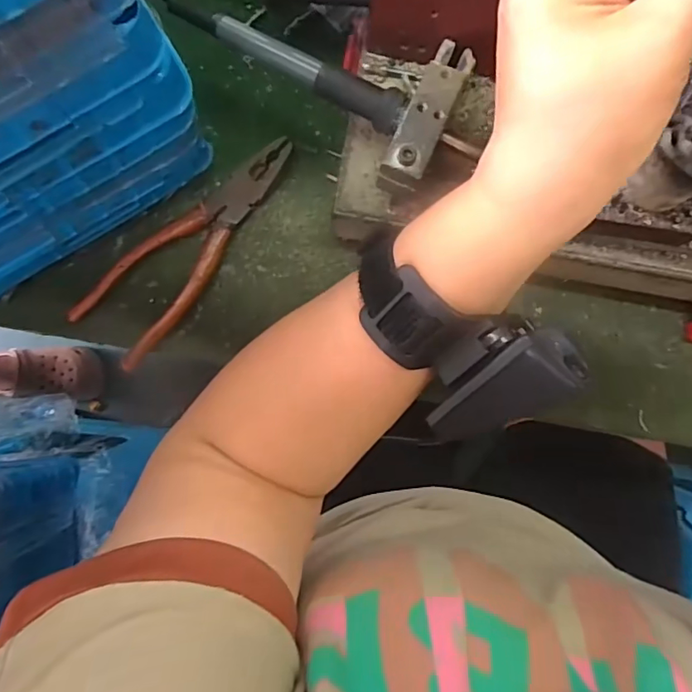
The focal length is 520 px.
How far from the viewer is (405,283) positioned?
8.06 inches

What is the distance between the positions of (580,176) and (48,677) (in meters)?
0.233

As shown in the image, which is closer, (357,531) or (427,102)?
(427,102)

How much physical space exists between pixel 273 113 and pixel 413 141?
0.142 m

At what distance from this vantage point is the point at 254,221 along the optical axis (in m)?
0.330

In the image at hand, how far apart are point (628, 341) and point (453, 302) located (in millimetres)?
188

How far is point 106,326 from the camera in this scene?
1.066 feet

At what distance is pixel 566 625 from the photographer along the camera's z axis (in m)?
0.263

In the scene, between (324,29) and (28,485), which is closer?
(324,29)

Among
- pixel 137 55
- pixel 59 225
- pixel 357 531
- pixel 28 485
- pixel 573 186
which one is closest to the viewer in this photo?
pixel 573 186

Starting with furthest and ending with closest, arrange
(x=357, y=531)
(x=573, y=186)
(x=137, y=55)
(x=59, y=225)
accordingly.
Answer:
(x=357, y=531) → (x=59, y=225) → (x=137, y=55) → (x=573, y=186)

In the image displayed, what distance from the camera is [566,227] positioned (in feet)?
0.591

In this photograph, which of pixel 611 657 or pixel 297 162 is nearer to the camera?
pixel 611 657

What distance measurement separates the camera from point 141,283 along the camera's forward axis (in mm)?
325

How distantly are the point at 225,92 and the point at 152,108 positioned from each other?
117 millimetres

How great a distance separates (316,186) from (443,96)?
0.372ft

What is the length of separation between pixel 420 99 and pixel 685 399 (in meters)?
0.245

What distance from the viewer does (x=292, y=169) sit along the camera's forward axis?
13.16 inches

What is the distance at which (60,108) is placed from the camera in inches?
8.04

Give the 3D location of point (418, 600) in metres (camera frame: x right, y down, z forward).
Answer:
(0.031, 0.109, 0.242)

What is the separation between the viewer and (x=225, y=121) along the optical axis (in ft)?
1.109

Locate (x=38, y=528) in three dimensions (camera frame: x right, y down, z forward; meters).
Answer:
(-0.292, 0.169, 0.504)

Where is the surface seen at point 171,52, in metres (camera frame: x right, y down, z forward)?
(-0.085, -0.143, 0.238)
